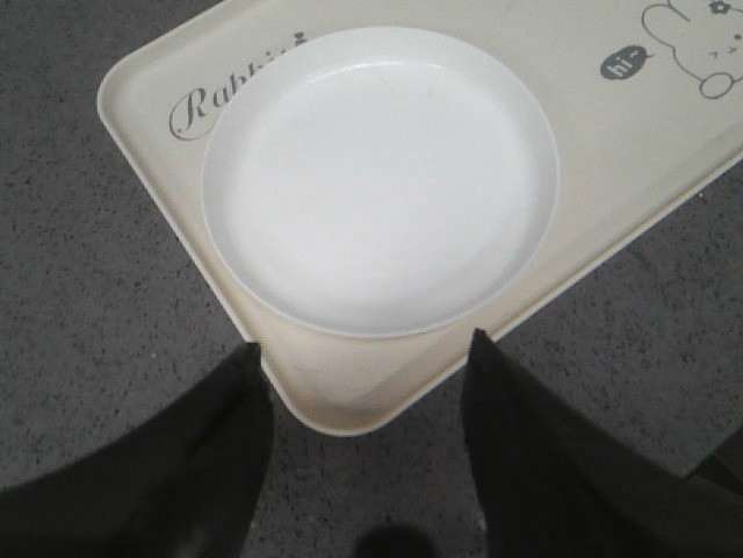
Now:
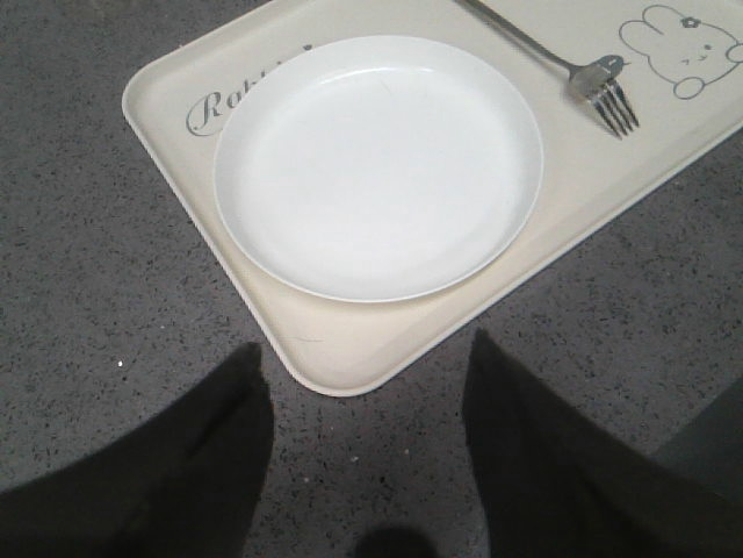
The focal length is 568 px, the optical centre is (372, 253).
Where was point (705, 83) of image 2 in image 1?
[734, 79]
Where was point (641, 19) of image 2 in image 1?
[666, 2]
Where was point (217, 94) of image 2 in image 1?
[202, 91]
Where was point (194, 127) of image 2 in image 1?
[177, 129]
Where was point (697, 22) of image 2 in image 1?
[727, 7]
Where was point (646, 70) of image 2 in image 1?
[670, 64]
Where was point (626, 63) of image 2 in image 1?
[649, 55]
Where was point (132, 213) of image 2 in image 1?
[116, 227]
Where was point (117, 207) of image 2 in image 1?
[99, 221]
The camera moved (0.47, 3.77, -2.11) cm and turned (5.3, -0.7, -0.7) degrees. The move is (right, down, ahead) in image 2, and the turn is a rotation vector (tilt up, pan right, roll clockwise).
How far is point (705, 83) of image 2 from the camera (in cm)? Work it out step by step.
Match in image 1: (734, 79)
Lens distortion: small
Without the rotation = (734, 79) rotated by (-5.3, 0.7, 0.7) degrees = (737, 138)
Parallax in y = 138 - 83 = 55 px
Pixels from centre = 138 - 253 = -115 px
Depth = (focal length · move down - pixels from centre · move ahead) / parallax = (568 · 3.77 - (-115) · (-2.11)) / 55 = (2141.36 - 242.65) / 55 = 1898.71 / 55 = 34.5 cm
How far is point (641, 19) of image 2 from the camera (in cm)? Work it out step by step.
Match in image 1: (666, 2)
Lens distortion: small
Without the rotation = (666, 2) rotated by (-5.3, 0.7, 0.7) degrees = (667, 65)
Parallax in y = 65 - 19 = 46 px
Pixels from centre = 65 - 253 = -188 px
Depth = (focal length · move down - pixels from centre · move ahead) / parallax = (568 · 3.77 - (-188) · (-2.11)) / 46 = (2141.36 - 396.68) / 46 = 1744.68 / 46 = 37.9 cm
